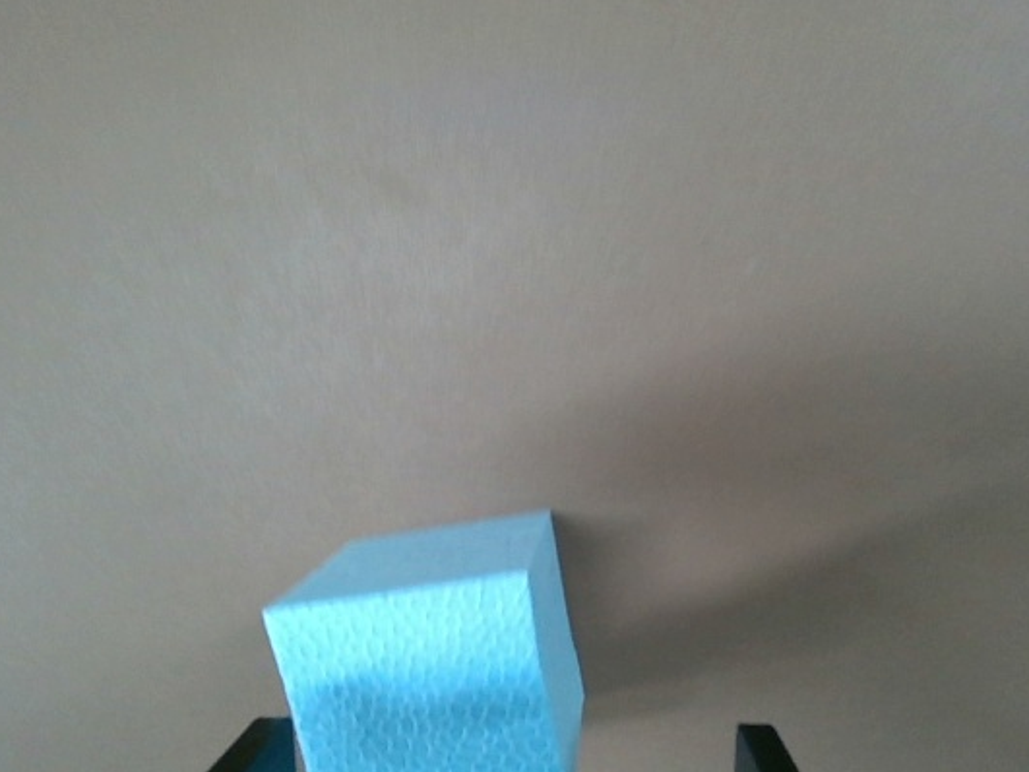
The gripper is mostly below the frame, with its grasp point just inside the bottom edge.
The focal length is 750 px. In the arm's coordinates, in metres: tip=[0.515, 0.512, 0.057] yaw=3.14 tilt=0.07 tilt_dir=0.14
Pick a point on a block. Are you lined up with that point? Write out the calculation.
Block: pixel (431, 703)
Spot straight below the gripper: (521, 737)
Gap right in the image ~ -0.018 m
Gap up in the image ~ 0.011 m
Image right, in the arm's axes = (cos(yaw), sin(yaw)) = (cos(3.14), sin(3.14)) = (-1.000, 0.002)
Image up, in the arm's axes = (-sin(yaw), cos(yaw)) = (-0.002, -1.000)
Move = gap right * image right + gap up * image up = -0.018 * (-1.000, 0.002) + 0.011 * (-0.002, -1.000) = (0.018, -0.011) m
New position = tip + move = (0.515, 0.512) + (0.018, -0.011) = (0.533, 0.501) m
Length of the move = sqrt(0.018**2 + (-0.011)**2) = 0.021 m
Lined up (within 0.02 m)? 0.021 >= 0.02, so no
